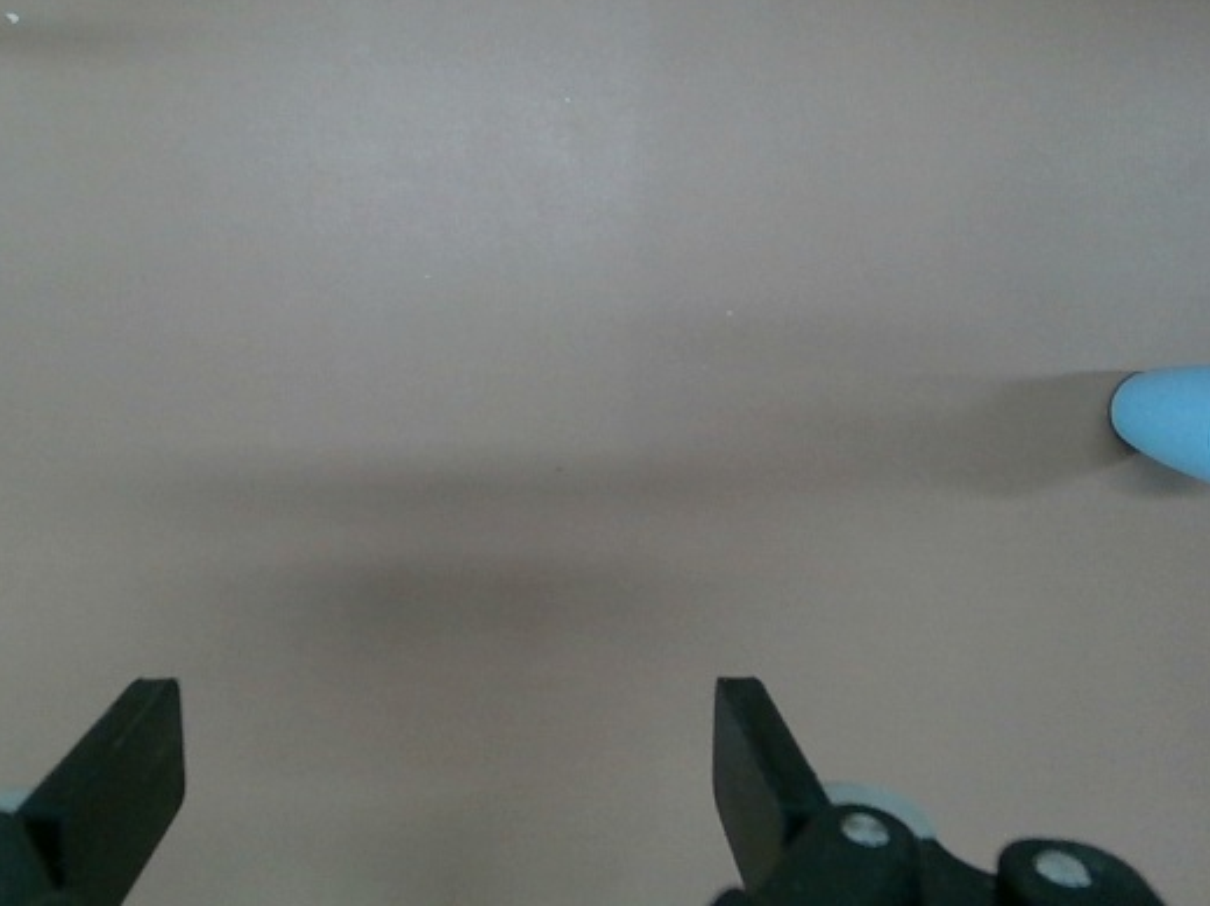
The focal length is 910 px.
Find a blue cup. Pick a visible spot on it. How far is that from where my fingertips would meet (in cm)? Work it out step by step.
Where the fingertips would meet: at (450, 697), depth ~ 16.4 cm
Blue cup: at (1183, 416), depth ~ 55.1 cm
Ahead = object depth - fingertip depth = 55.1 - 16.4 = 38.7 cm
Right of the fingertips ~ 42.6 cm
Down from the fingertips ~ -2.5 cm
Straight-line distance = sqrt(ahead**2 + right**2 + down**2) = sqrt(38.7**2 + 42.6**2 + (-2.5)**2) = 57.6 cm
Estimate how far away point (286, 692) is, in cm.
61.9
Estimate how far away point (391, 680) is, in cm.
62.1
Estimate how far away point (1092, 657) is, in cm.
63.3
